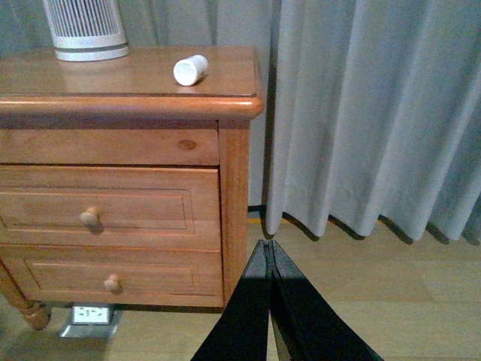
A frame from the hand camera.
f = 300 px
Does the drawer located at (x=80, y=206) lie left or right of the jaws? left
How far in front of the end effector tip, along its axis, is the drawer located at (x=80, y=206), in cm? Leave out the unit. 28.5
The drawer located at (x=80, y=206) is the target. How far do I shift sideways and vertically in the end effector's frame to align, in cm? left by 24.4 / down by 17.7
